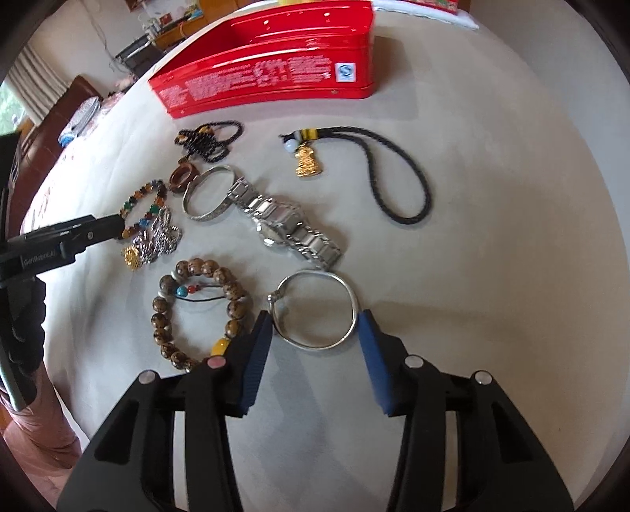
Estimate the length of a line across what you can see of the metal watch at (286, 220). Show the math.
Real span: about 3.1 cm
Edges: (264, 242), (300, 208)
Apparent span = sqrt((300 - 264)^2 + (242 - 208)^2) = 50 px
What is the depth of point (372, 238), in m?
0.14
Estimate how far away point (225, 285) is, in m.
0.13
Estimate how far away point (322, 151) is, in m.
0.17
